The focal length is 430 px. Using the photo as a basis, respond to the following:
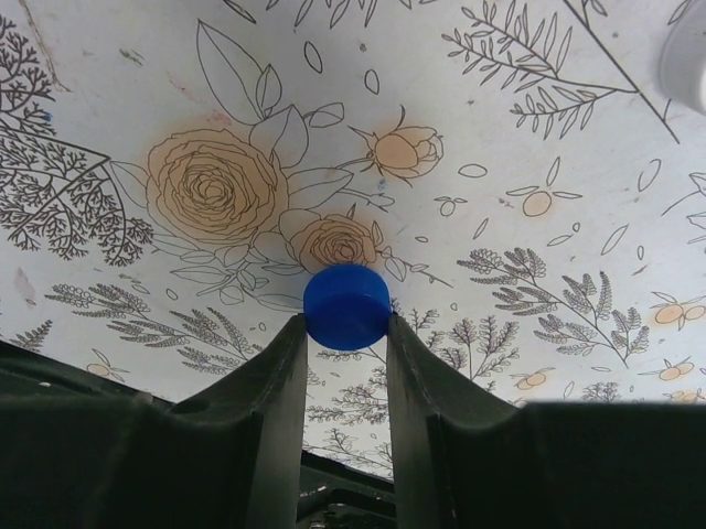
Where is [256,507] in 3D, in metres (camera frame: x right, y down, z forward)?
(-0.015, 0.037, 0.067)

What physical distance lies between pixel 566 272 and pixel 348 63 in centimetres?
10.6

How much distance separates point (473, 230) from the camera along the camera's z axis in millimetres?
140

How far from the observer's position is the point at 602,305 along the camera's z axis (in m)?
0.168

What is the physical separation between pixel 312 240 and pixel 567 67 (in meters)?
0.085

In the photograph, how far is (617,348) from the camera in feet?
0.613

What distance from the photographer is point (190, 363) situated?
177 millimetres

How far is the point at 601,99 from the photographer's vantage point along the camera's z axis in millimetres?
114

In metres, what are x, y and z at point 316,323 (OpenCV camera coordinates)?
(-0.012, 0.018, 0.143)

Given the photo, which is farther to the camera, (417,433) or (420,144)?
(420,144)

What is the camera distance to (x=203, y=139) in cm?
11.5

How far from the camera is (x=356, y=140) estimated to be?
0.387 ft

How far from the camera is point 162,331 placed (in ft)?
0.536

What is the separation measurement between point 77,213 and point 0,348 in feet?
0.296

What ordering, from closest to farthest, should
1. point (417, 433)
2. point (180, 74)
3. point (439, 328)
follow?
point (417, 433) < point (180, 74) < point (439, 328)

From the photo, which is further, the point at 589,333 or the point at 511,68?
the point at 589,333

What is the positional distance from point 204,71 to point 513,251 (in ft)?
0.357
